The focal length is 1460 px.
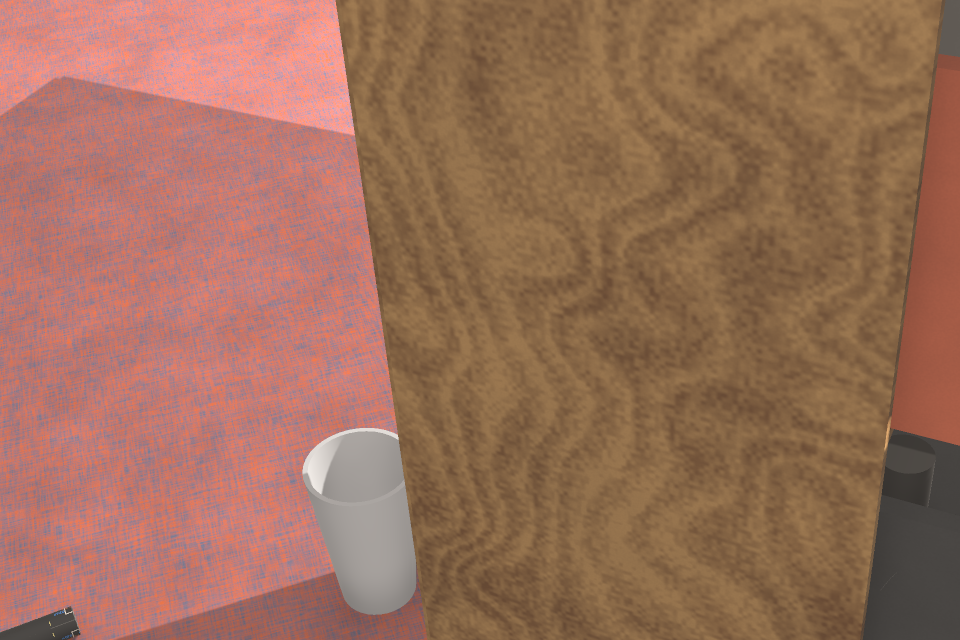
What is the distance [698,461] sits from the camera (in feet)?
1.687

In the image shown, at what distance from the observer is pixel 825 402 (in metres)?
0.472

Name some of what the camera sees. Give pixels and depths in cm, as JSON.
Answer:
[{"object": "cup", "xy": [365, 527], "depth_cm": 82.8}]

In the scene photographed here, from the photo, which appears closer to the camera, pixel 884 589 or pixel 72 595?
pixel 884 589

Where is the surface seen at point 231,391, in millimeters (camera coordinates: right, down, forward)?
(-180, 52, 1063)

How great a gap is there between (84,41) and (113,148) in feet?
0.792

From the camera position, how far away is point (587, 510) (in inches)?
21.92

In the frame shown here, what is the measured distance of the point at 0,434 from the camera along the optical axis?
3.424ft

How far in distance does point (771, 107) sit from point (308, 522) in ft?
1.963

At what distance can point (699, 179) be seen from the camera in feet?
1.459

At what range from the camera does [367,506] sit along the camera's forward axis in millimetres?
816

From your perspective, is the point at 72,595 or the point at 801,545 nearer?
the point at 801,545

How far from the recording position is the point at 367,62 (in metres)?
0.479

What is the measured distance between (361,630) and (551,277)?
17.28 inches

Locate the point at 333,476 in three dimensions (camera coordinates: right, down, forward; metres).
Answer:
(-0.087, 0.093, 0.871)

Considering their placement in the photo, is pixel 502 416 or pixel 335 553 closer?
pixel 502 416

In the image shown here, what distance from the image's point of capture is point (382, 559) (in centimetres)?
85.0

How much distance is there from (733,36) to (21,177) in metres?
1.040
